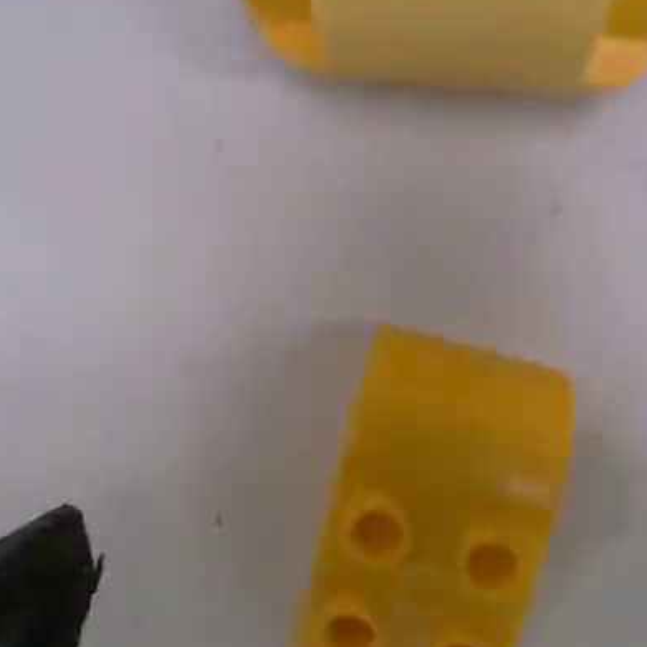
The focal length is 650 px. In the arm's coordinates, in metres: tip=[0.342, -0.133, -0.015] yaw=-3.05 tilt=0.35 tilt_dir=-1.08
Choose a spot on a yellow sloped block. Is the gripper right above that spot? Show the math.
Yellow sloped block: at (440, 513)
Going straight down, the gripper lands at: (408, 538)
Offset right in the picture ~ 0.006 m
Offset up in the picture ~ 0.009 m
Picture right, in the arm's axes = (cos(yaw), sin(yaw)) = (cos(-3.05), sin(-3.05)) = (-0.996, -0.091)
Picture up, in the arm's axes = (-sin(yaw), cos(yaw)) = (0.091, -0.996)
Move = offset right * picture right + offset up * picture up = 0.006 * (-0.996, -0.091) + 0.009 * (0.091, -0.996) = (-0.005, -0.010) m
Goal = tip + move = (0.342, -0.133) + (-0.005, -0.010) = (0.337, -0.143) m
Length of the move = sqrt((-0.005)**2 + (-0.010)**2) = 0.011 m
Lined up (within 0.02 m)? 0.011 < 0.02, so yes
